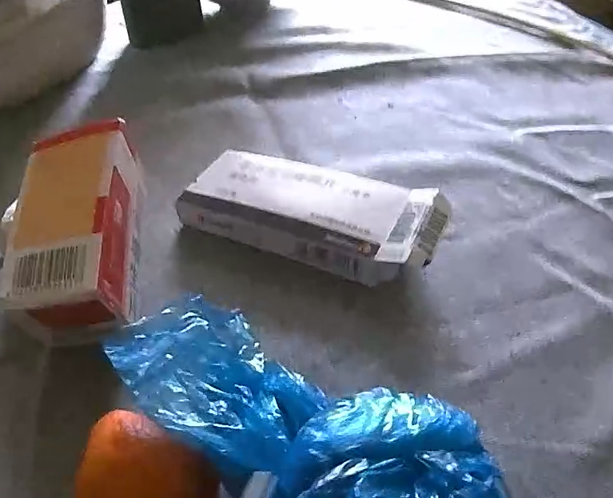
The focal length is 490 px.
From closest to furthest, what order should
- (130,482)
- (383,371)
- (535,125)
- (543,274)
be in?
(130,482)
(383,371)
(543,274)
(535,125)

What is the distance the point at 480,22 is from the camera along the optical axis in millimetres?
433

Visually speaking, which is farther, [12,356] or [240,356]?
[12,356]

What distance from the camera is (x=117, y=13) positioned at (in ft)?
1.710

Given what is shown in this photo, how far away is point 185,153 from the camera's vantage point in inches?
11.28

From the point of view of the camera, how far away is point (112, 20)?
507 millimetres

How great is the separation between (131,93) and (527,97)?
11.52 inches

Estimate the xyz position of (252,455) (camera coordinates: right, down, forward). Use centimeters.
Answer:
(-1.5, 5.2, 11.7)

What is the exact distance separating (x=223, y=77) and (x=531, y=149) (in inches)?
8.79

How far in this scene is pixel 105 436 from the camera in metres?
0.137

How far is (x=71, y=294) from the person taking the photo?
0.522 feet

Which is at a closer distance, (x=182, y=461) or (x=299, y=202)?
(x=182, y=461)

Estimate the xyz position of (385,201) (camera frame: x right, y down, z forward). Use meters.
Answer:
(0.034, -0.022, 0.216)

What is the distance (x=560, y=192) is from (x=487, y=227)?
0.059 meters

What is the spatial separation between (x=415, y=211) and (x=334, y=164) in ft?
0.241

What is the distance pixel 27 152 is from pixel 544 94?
0.379 m

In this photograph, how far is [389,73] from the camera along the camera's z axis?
344mm

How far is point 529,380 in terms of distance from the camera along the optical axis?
170 mm

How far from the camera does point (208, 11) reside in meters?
0.475

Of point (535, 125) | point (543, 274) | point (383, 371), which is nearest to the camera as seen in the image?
point (383, 371)

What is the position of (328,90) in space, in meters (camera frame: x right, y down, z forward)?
(0.012, -0.110, 0.327)

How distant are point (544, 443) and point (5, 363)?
23.3 cm

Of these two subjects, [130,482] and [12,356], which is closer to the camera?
[130,482]
